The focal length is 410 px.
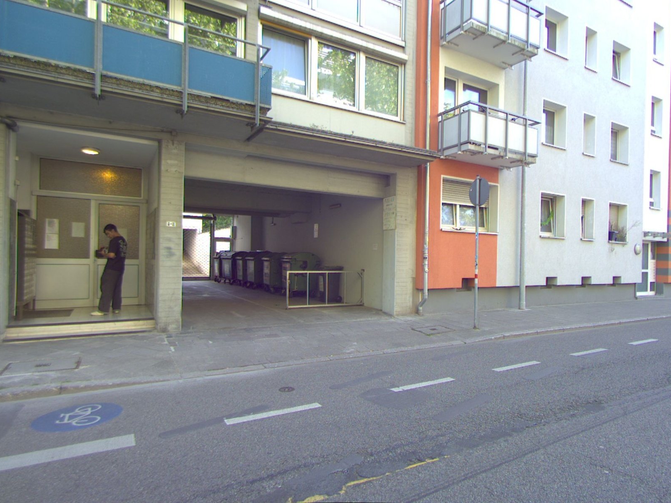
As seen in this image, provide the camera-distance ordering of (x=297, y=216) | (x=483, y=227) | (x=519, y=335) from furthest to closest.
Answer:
(x=297, y=216) → (x=483, y=227) → (x=519, y=335)

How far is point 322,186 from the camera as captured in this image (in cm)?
968

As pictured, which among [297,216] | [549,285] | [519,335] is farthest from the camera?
[297,216]

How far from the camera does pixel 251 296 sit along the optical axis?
12.6m

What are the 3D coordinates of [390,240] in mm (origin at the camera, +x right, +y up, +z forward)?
(1359, 261, 10090)

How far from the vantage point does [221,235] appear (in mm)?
21647

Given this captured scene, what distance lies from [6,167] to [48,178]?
2075mm

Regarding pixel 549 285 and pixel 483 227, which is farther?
pixel 549 285

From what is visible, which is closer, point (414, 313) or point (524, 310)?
point (414, 313)

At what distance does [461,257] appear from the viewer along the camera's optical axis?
35.7 ft

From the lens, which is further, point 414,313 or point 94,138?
point 414,313

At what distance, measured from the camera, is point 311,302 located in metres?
10.8

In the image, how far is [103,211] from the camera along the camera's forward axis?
931 cm

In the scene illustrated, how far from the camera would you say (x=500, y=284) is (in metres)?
11.9

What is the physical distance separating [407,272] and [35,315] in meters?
7.69

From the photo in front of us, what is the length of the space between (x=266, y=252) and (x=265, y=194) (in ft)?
8.65

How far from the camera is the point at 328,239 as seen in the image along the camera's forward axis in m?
13.3

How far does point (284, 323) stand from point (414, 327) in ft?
8.85

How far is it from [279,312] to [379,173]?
4173 millimetres

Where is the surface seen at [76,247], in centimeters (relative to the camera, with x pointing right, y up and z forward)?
(-554, 8, 908)

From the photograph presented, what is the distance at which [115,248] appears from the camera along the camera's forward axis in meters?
8.23

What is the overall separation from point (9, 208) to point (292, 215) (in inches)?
358

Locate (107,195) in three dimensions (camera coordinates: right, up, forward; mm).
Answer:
(-5017, 1173, 9310)
